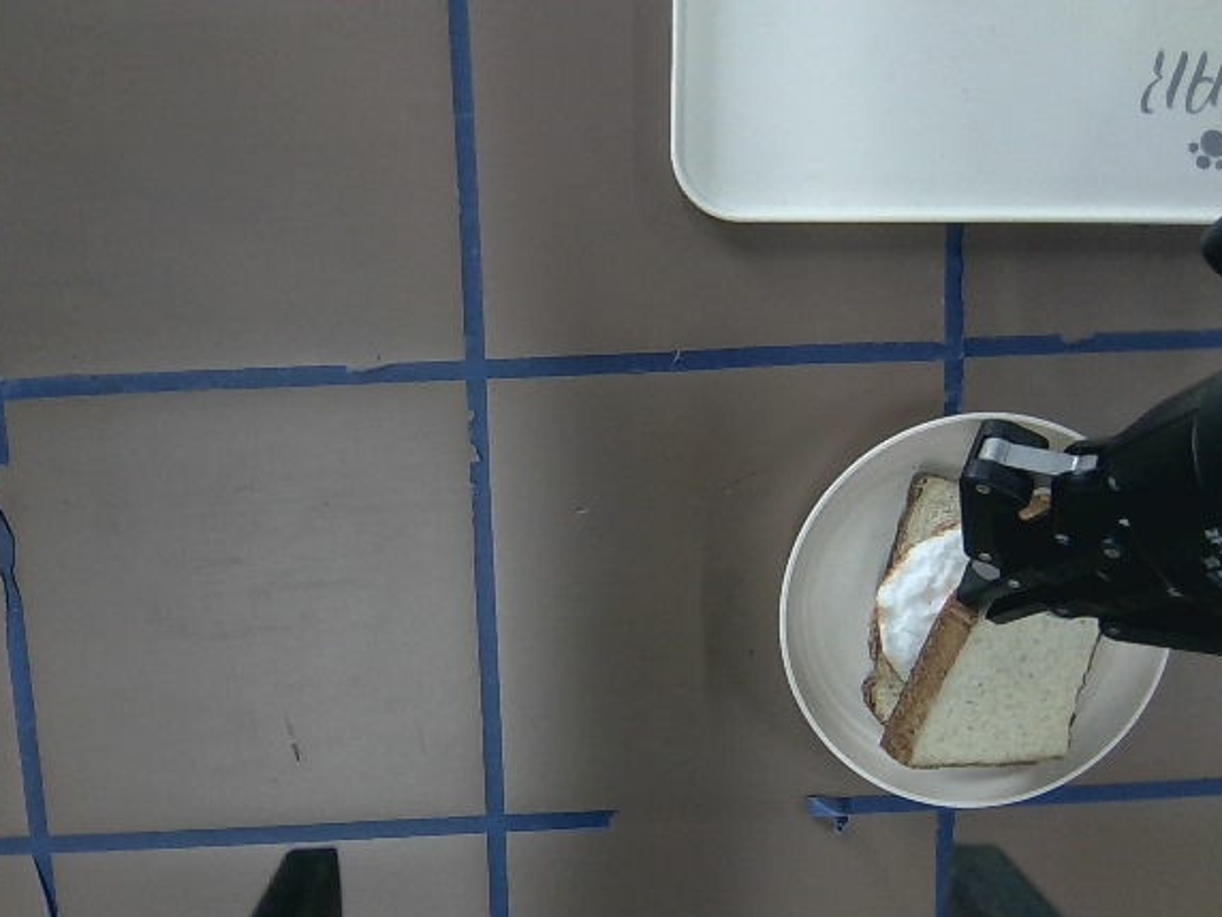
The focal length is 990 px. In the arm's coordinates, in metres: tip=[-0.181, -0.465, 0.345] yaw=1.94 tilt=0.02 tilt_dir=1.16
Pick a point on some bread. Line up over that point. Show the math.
Bread: at (932, 496)
Going straight down, the gripper lands at: (570, 545)
Offset right in the picture ≈ 0.178 m
Offset up in the picture ≈ 0.025 m
Picture right, in the arm's axes = (cos(yaw), sin(yaw)) = (cos(1.94), sin(1.94)) = (-0.361, 0.933)
Picture up, in the arm's axes = (-sin(yaw), cos(yaw)) = (-0.933, -0.361)
Move = offset right × picture right + offset up × picture up = 0.178 × (-0.361, 0.933) + 0.025 × (-0.933, -0.361) = (-0.088, 0.157) m
New position = tip + move = (-0.181, -0.465) + (-0.088, 0.157) = (-0.269, -0.308) m
Distance to move = √((-0.088)² + 0.157²) = 0.180 m
Lined up before moving (within 0.02 m)? 0.180 ≥ 0.02, so no
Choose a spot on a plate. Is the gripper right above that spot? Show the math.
Plate: at (842, 544)
Going straight down, the gripper lands at: (570, 545)
Offset right in the picture ≈ 0.139 m
Offset up in the picture ≈ 0.000 m
Picture right, in the arm's axes = (cos(yaw), sin(yaw)) = (cos(1.94), sin(1.94)) = (-0.361, 0.933)
Picture up, in the arm's axes = (-sin(yaw), cos(yaw)) = (-0.933, -0.361)
Move = offset right × picture right + offset up × picture up = 0.139 × (-0.361, 0.933) + 0.000 × (-0.933, -0.361) = (-0.050, 0.130) m
New position = tip + move = (-0.181, -0.465) + (-0.050, 0.130) = (-0.231, -0.335) m
Distance to move = √((-0.050)² + 0.130²) = 0.139 m
Lined up (within 0.02 m)? 0.139 ≥ 0.02, so no
